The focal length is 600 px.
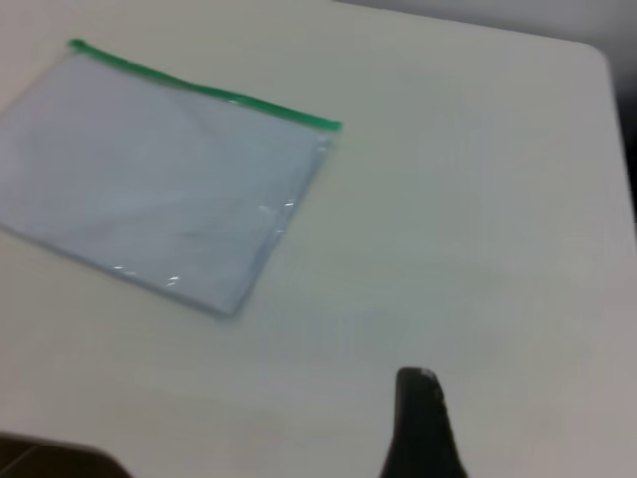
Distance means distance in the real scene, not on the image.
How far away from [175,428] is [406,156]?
13.68 inches

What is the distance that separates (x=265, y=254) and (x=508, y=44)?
0.416 metres

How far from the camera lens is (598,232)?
59.4cm

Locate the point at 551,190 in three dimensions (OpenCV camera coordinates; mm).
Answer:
(242, -54, 617)

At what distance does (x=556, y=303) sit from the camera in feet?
1.796

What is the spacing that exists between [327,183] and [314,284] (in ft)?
0.377

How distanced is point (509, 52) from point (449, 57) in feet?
0.246

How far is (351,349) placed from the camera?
0.509 metres

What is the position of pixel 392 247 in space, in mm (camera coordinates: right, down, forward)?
(75, 3, 566)

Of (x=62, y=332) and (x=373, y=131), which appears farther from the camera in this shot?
(x=373, y=131)

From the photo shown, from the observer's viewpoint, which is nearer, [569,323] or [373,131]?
[569,323]

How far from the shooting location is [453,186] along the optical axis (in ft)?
2.004

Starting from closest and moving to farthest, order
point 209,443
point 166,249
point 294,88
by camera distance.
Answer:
point 209,443 → point 166,249 → point 294,88

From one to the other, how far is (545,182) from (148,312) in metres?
0.410

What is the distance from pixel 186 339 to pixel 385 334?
168mm

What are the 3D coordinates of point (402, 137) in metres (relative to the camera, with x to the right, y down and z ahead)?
(0.095, -0.112, 0.641)

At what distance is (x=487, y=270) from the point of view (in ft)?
1.839

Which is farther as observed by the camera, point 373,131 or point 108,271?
point 373,131

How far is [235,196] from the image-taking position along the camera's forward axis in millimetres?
584

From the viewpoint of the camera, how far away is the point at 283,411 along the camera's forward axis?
47.6cm

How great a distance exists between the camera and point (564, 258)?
0.574 meters

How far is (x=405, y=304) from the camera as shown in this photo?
21.07 inches

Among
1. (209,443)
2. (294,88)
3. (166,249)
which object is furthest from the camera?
(294,88)
